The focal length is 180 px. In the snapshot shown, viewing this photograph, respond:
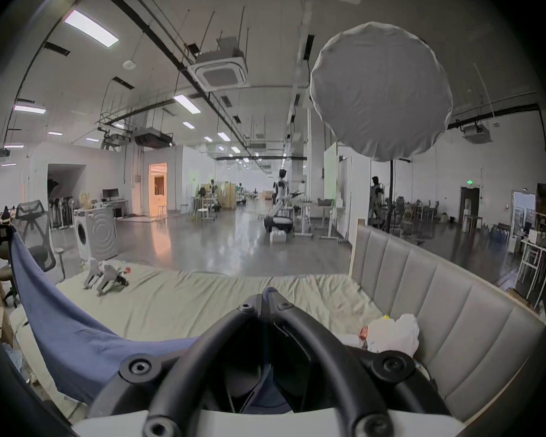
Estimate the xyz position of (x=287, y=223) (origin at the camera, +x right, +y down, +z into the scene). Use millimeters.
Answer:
(353, 119, 4112)

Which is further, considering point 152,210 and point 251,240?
point 152,210

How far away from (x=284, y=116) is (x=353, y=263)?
26.462ft

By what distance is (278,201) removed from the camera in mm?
4189

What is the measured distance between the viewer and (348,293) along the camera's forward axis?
2.860ft

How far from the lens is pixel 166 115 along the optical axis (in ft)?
19.308

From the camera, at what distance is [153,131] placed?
17.042ft

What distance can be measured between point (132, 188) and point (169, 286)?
7.503 meters

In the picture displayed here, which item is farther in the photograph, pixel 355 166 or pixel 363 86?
pixel 355 166

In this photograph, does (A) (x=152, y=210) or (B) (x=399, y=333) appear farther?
(A) (x=152, y=210)

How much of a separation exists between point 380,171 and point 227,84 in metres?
7.644

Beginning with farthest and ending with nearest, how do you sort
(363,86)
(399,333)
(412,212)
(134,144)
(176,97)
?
(412,212) > (134,144) > (176,97) > (363,86) > (399,333)

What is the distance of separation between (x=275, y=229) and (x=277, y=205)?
23.62 inches

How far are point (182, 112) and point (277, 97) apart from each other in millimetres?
4022

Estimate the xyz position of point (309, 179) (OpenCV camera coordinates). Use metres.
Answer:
(1.240, -1.319, 5.815)

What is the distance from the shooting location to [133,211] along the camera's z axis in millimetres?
5928

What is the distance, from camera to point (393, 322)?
455 millimetres

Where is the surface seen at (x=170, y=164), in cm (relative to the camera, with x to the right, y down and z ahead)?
(-437.0, -230.7, 641.8)

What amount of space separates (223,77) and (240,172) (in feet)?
16.701

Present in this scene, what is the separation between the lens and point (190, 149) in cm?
675.6

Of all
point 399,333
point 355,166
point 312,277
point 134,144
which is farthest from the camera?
point 134,144

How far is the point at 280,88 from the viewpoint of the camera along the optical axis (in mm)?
5476

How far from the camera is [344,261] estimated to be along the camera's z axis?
253.8 cm
